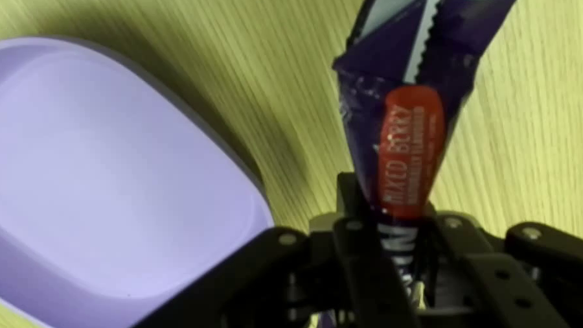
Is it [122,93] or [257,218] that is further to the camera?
[257,218]

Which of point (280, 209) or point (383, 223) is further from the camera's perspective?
point (280, 209)

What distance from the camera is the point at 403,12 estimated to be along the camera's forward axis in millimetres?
111

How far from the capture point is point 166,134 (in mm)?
251

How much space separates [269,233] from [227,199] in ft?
0.501

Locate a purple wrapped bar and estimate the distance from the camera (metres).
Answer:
(409, 120), 0.119 metres

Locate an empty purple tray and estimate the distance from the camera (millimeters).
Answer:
[80, 166], 267 millimeters

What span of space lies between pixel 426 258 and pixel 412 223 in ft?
0.036

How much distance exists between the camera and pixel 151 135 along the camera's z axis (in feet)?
0.826

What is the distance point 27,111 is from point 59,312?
5.40 inches

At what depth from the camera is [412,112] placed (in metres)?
0.118

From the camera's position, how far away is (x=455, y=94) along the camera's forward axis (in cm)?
11.8

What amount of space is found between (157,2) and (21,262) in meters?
0.197

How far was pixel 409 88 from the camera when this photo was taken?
4.58 inches

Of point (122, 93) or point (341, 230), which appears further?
point (122, 93)

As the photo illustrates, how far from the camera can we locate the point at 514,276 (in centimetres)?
9.7

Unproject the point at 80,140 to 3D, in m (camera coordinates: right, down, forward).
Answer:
(-0.115, -0.013, 0.258)

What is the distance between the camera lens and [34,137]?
0.850ft

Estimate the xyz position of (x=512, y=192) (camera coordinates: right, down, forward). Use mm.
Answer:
(124, 16, 265)
